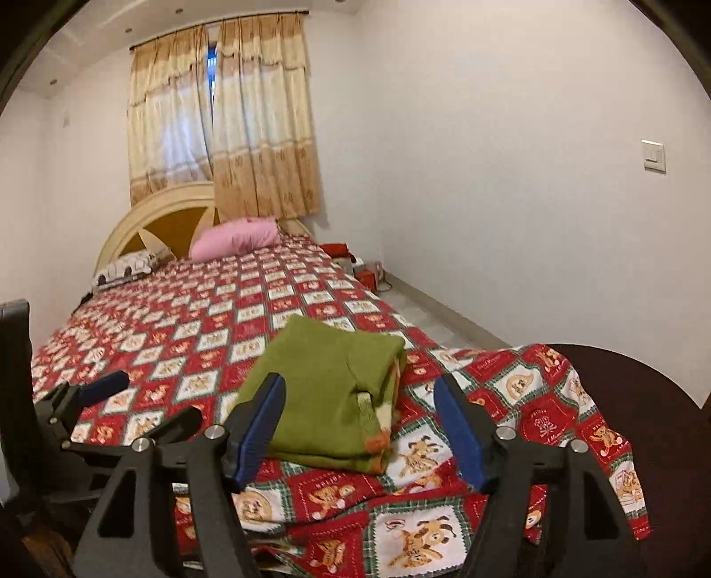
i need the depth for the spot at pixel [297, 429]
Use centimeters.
28.7
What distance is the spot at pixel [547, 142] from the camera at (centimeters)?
73.2
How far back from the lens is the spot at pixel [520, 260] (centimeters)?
108.7
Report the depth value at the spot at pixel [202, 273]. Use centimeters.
116.5
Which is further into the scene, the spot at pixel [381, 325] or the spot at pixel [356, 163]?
spot at pixel [356, 163]
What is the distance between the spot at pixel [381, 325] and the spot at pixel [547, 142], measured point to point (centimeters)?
97.5
